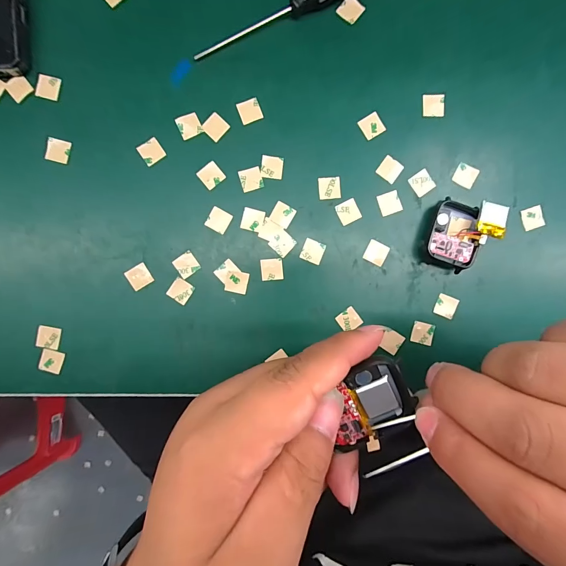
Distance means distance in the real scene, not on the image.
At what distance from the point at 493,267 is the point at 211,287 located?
0.677 ft

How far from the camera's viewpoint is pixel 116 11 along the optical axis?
22.7 cm

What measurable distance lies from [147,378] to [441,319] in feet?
0.718

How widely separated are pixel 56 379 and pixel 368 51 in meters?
0.324

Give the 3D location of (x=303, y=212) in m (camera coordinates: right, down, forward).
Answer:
(0.015, -0.051, 0.233)

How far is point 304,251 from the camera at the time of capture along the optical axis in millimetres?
233

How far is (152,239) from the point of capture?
23.2 cm

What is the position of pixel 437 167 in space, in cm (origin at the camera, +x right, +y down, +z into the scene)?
(11.2, -8.4, 23.4)

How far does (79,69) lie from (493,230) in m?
0.310

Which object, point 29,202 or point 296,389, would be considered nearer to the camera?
point 296,389

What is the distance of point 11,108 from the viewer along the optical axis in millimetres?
229

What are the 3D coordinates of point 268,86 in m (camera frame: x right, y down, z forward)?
(-0.010, -0.141, 0.231)

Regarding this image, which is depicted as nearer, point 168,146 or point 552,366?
point 552,366

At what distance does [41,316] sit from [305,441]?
214mm

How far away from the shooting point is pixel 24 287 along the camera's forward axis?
230 millimetres

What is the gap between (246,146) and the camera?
9.11 inches

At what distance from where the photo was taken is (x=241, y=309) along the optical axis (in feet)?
0.767

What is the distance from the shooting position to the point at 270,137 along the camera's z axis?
0.760 ft

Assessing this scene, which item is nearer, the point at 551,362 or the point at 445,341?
the point at 551,362

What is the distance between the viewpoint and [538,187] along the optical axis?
0.237 m

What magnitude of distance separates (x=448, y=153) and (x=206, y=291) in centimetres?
20.2
